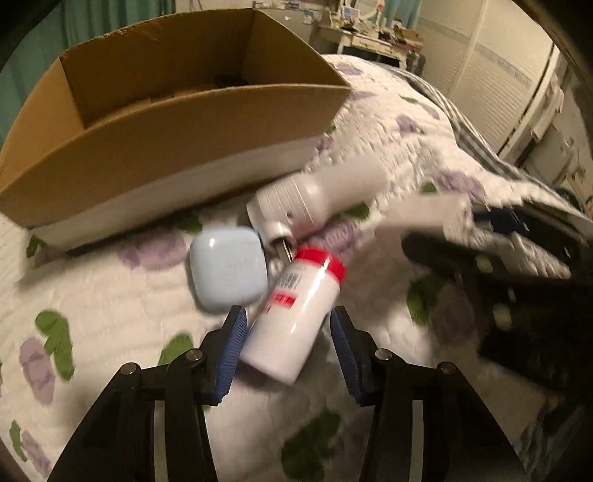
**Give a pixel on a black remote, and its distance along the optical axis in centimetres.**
no black remote in view

**Next: depth of the red-capped bottle at (296, 307) minus depth of the point at (211, 342). I need it in centimetres.**
2.1

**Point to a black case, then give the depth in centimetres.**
no black case visible

